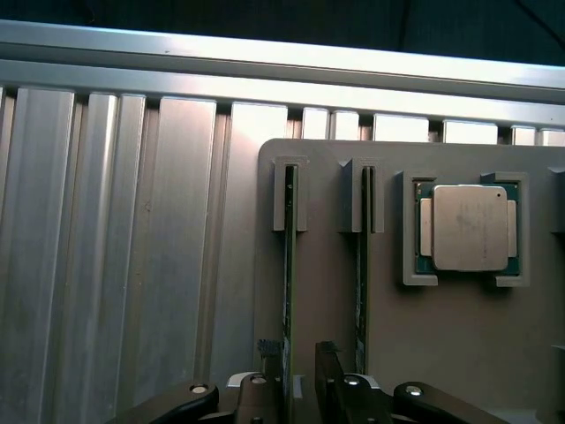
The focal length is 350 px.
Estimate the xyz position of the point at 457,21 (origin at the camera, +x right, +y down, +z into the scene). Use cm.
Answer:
(56.2, -62.1, 109.7)

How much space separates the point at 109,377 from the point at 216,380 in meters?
0.058

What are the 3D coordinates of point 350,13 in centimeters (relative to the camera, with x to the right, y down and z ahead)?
(21.7, -63.5, 108.1)

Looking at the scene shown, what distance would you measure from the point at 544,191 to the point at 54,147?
27.1 cm

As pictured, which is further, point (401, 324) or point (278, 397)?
point (401, 324)

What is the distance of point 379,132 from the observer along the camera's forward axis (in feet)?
0.640

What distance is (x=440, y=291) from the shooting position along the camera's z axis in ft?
0.599

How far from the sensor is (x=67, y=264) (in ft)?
0.620

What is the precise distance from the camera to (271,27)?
1067mm

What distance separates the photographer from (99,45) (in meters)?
0.194

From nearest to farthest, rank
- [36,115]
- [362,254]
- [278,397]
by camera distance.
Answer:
[278,397] → [362,254] → [36,115]

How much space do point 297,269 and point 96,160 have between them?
5.00 inches

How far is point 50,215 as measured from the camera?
190 millimetres

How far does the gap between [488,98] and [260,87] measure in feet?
0.436

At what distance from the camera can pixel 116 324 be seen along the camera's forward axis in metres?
0.188

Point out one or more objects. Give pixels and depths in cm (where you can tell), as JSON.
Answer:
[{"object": "grey holder", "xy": [460, 344], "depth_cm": 18.2}, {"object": "ram", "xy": [288, 265]}]

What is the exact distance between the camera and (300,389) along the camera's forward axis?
17.1 centimetres
